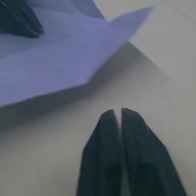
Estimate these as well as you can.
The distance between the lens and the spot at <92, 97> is 4.3 in.
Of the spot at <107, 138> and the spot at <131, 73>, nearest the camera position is the spot at <107, 138>.
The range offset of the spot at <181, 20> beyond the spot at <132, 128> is 4.5 in.
